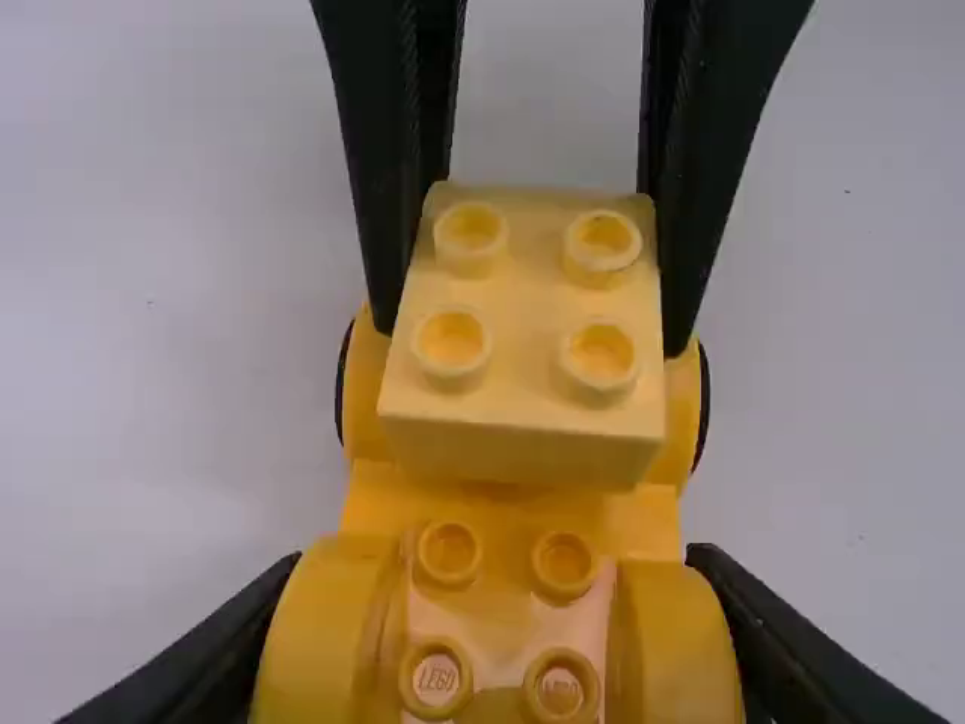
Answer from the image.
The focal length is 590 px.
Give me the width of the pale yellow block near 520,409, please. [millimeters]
34 mm, roughly.
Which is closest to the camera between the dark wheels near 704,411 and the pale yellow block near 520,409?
The pale yellow block, by the look of it.
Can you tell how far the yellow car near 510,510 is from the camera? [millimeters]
It's about 91 mm away.
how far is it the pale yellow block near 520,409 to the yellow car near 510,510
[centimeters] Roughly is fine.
roughly 3 cm
